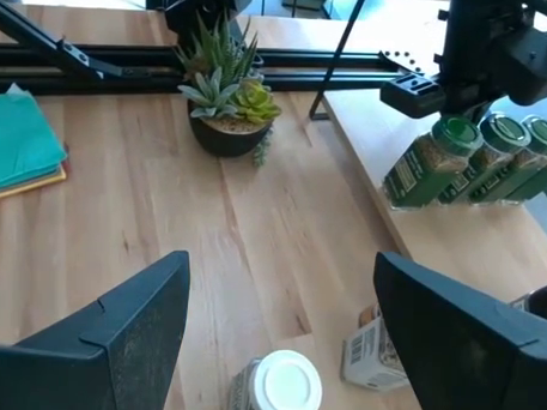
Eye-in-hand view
Prompt: Sorting the round white plastic jar cap at pixel (286, 389) and the green-capped jar at pixel (433, 161) by pixel row counted from the top, largest first, which ends up first in the list: the round white plastic jar cap at pixel (286, 389) or the green-capped jar at pixel (433, 161)?
a. the green-capped jar
b. the round white plastic jar cap
Response: b

Prompt: If a person has spotted the spice jar at pixel (532, 158), is looking leftward in the picture the right advice for finding the round white plastic jar cap at pixel (286, 389)?
a. yes
b. no
Response: a

Prompt: If pixel rows were numbered from the bottom of the photo upward, which of the spice jar at pixel (532, 158) or the round white plastic jar cap at pixel (286, 389) would sit on a higher-numbered row?
a. the spice jar
b. the round white plastic jar cap
Response: a

Prompt: Judging sizes from this photo as if everything were the same distance away, would you overestimate or underestimate the size of the green-capped jar at pixel (433, 161) relative to the round white plastic jar cap at pixel (286, 389)?
a. overestimate
b. underestimate
Response: b

Prompt: Would tapping the spice jar at pixel (532, 158) from the left move it closer to the middle of the image?
a. no
b. yes
Response: a

Prompt: To keep the green-capped jar at pixel (433, 161) in view, which half of the photo should you cover, the left or right?
a. left
b. right
Response: a

